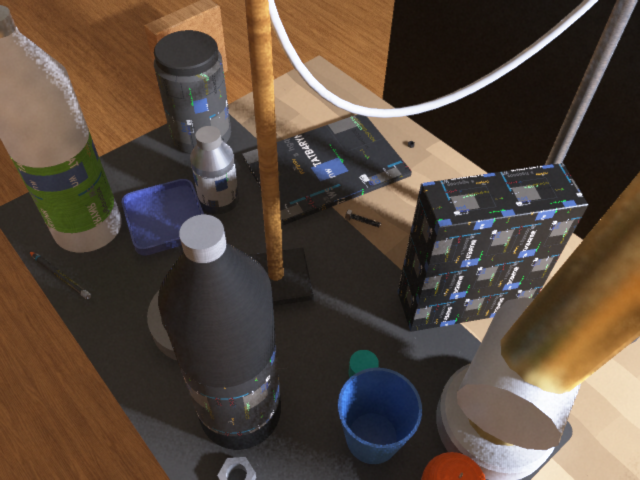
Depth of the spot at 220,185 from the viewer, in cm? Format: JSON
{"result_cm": 79.1}

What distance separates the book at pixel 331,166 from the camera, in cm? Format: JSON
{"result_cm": 87.6}

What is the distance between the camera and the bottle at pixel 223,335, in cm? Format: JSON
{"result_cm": 45.7}

